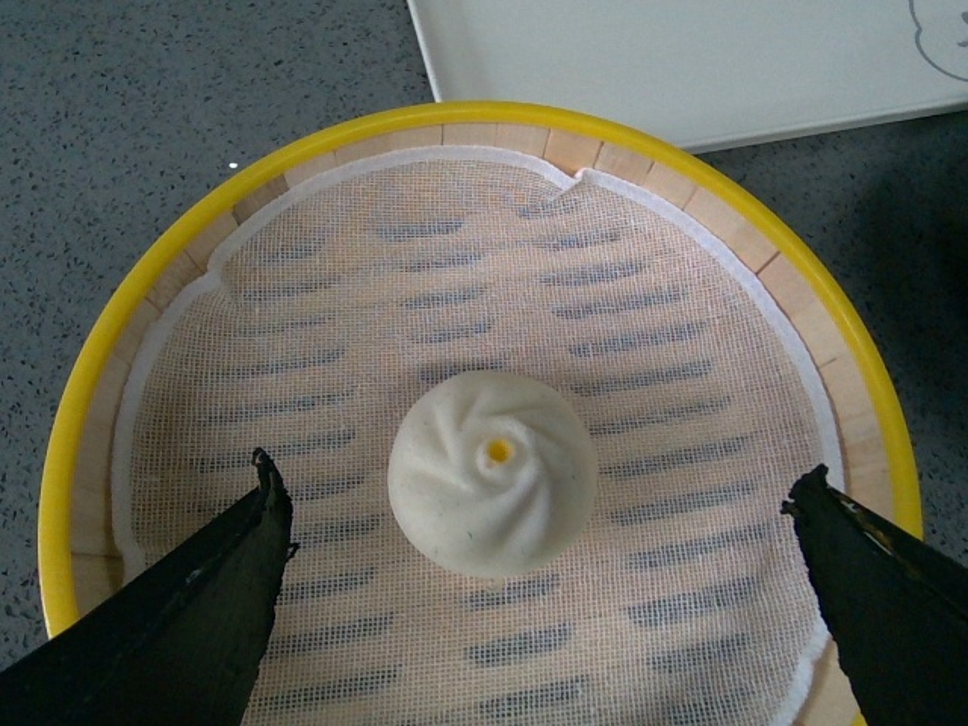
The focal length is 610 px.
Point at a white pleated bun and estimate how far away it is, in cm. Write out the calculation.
Location: (492, 474)
Edge pixels: (391, 449), (594, 500)
Apparent size = sqrt((594 - 391)^2 + (500 - 449)^2) = 209 px
Actual size: about 5.4 cm
Distance from the camera = focal length * actual size / apparent size = 610 * 5.4 / 209 = 15.8 cm
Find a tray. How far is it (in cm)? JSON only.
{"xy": [681, 62], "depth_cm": 28.4}
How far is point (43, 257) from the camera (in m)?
0.226
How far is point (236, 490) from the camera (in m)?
0.169
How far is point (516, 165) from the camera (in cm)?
20.0
